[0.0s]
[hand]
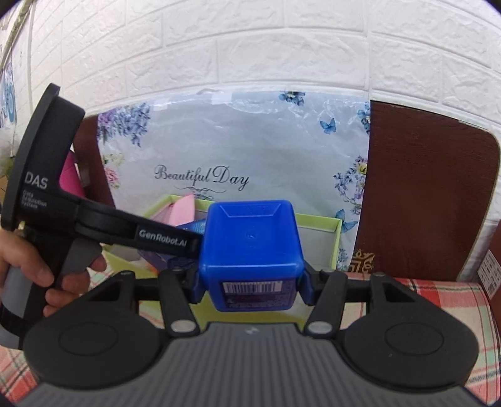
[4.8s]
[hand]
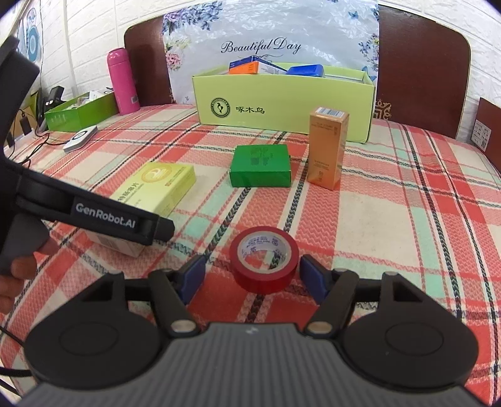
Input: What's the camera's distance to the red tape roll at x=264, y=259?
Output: 15cm
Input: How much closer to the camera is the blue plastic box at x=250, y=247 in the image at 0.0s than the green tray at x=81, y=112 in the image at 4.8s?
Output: 34cm
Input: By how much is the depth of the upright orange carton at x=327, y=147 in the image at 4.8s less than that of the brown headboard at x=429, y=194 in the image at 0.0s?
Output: 3cm
